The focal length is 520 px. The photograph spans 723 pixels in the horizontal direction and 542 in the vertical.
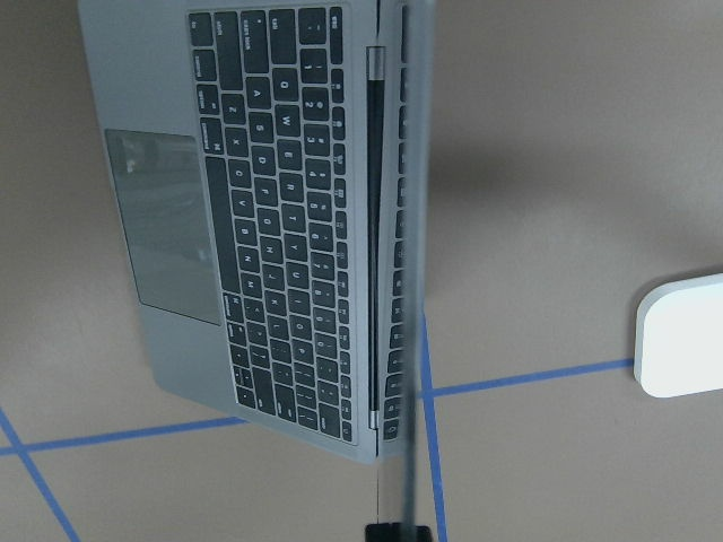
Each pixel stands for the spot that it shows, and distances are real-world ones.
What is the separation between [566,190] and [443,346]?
169 millimetres

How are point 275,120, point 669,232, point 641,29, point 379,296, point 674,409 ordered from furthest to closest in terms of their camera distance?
point 674,409, point 669,232, point 641,29, point 379,296, point 275,120

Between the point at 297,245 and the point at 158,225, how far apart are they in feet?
0.420

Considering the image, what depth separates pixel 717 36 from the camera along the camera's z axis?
0.366 meters

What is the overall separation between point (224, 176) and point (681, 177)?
0.350m

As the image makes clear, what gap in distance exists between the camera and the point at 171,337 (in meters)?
0.437

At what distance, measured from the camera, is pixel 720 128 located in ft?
1.302

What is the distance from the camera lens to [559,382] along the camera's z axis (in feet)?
1.642

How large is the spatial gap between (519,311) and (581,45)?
8.45 inches

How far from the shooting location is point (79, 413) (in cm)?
48.9

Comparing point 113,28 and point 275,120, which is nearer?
point 275,120

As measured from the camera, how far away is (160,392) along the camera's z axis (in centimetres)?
48.3

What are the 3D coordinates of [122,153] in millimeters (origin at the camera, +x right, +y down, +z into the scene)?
(-170, -86, 373)

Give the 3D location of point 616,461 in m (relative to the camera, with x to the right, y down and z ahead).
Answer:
(0.272, 0.201, 0.558)

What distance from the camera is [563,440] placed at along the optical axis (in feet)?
1.763

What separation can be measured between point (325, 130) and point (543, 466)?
0.445 metres

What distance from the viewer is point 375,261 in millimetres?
311

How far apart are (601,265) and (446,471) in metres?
0.263

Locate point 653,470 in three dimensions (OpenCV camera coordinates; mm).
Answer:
(317, 214, 568)

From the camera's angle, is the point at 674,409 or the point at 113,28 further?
the point at 674,409

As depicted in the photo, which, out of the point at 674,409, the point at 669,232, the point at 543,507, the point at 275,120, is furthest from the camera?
the point at 543,507

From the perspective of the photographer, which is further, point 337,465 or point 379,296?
point 337,465

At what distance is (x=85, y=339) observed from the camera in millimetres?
452
